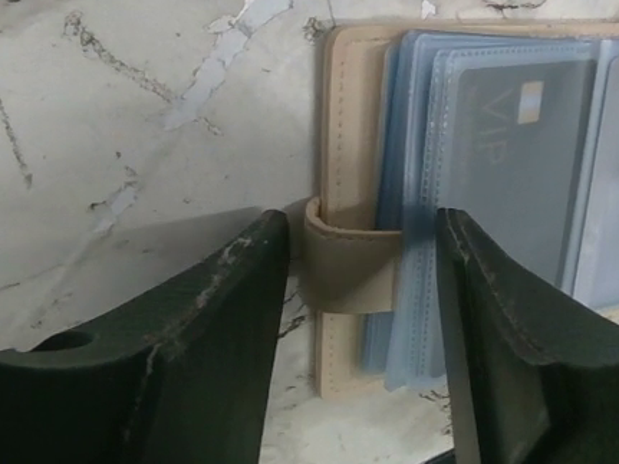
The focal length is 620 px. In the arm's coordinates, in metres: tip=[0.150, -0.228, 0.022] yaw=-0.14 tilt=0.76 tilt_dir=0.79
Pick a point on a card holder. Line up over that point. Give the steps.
Card holder: pixel (351, 252)
Where the gripper would land: (344, 207)
Gap right in the image ≈ -0.003 m
Gap up in the image ≈ -0.007 m
Image right, in the arm's axes = (cos(yaw), sin(yaw)) = (cos(-0.14), sin(-0.14)) = (0.990, -0.140)
Image up, in the arm's axes = (-sin(yaw), cos(yaw)) = (0.140, 0.990)
Move = gap right × image right + gap up × image up = -0.003 × (0.990, -0.140) + (-0.007) × (0.140, 0.990) = (-0.004, -0.007) m
Goal = tip + move = (0.150, -0.228) + (-0.004, -0.007) = (0.146, -0.235) m
Length of the move = √((-0.004)² + (-0.007)²) = 0.008 m
Already lined up (within 0.02 m)? 0.008 < 0.02, so yes
